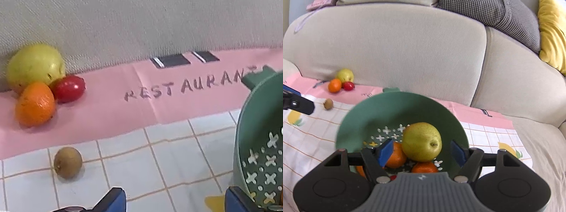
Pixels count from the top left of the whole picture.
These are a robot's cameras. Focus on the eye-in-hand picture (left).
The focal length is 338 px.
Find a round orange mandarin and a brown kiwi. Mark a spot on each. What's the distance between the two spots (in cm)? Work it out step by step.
Round orange mandarin: pixel (34, 105), depth: about 31.1 cm
Brown kiwi: pixel (68, 162), depth: about 28.6 cm
Gap in the image plane: about 6.7 cm
Depth gap = 31.1 - 28.6 = 2.5 cm
Distance = sqrt(gap in the image plane^2 + depth gap^2) = sqrt(6.7^2 + 2.5^2) = 7.2 cm
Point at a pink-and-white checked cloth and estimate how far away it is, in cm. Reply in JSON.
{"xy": [173, 165], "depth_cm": 31.6}
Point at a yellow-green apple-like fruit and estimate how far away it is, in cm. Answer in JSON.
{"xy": [34, 65], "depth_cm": 33.8}
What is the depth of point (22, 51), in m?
0.341
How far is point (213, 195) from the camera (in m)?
0.300
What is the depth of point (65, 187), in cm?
29.1
